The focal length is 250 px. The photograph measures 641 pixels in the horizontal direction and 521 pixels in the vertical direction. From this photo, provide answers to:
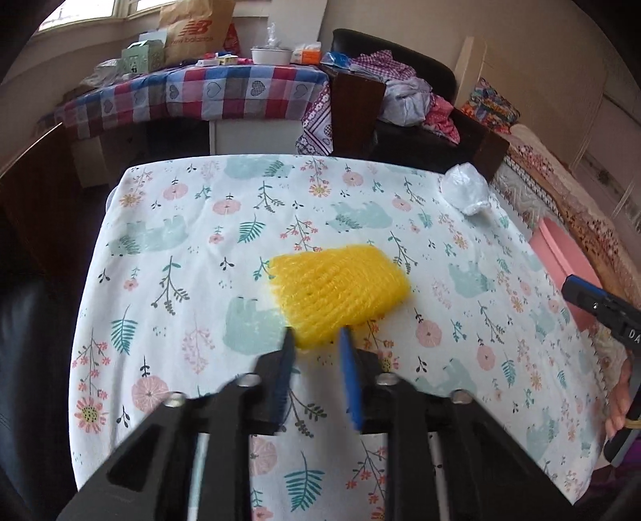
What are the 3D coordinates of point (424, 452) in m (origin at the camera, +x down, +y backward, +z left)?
(0.044, -0.044, -0.026)

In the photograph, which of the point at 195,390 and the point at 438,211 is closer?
the point at 195,390

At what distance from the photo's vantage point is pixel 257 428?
6.3 cm

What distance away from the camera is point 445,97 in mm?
1088

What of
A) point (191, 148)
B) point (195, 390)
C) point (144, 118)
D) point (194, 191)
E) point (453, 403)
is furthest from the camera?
point (191, 148)

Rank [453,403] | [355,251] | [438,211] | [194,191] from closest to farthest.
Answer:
[453,403], [355,251], [194,191], [438,211]

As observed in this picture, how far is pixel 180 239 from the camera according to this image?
0.16m

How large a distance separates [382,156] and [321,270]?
86.8 centimetres

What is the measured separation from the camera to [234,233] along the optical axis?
176mm

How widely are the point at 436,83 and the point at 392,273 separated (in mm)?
1559

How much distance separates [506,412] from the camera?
0.400 ft

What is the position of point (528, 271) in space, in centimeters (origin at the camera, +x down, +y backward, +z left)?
(-0.2, -23.9, -27.7)

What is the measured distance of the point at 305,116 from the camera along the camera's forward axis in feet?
2.48

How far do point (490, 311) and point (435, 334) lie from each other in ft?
0.25

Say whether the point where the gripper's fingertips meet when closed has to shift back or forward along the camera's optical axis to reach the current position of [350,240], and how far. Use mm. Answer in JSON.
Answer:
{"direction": "forward", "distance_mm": 64}

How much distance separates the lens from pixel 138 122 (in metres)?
0.61

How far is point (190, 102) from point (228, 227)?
786 mm

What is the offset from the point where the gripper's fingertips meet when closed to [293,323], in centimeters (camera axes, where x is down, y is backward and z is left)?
(-1.0, 1.0, 1.2)

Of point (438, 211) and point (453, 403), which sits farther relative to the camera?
point (438, 211)

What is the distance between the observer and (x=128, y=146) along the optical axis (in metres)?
0.83

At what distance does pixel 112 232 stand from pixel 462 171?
1.177ft

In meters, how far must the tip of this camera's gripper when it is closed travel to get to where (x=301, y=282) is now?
0.03

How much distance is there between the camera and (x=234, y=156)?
22.5 cm

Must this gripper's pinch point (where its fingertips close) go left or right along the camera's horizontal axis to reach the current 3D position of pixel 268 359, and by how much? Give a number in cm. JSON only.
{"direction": "left", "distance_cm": 1.9}

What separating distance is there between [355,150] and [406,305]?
0.83 metres

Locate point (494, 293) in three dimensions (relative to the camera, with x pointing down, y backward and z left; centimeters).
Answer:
(2.1, -19.8, -17.2)

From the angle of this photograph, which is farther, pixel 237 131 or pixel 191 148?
pixel 191 148
